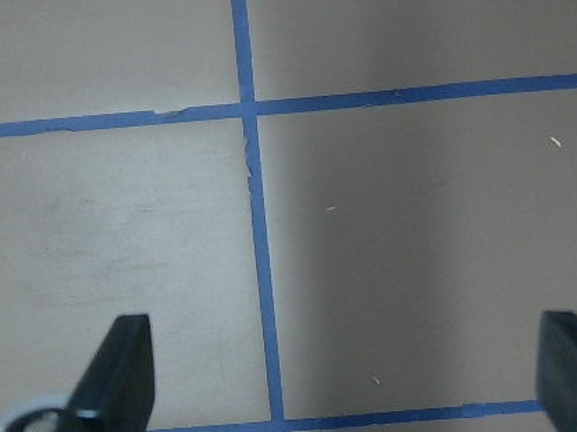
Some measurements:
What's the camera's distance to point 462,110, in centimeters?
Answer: Estimated at 43 cm.
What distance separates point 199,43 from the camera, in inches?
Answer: The depth is 17 in.
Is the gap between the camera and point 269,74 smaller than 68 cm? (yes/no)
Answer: yes
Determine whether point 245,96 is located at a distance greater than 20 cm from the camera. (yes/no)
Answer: yes
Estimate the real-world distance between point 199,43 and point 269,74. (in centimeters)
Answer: Somewhere around 5 cm.
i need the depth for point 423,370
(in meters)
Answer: Depth: 0.48 m.
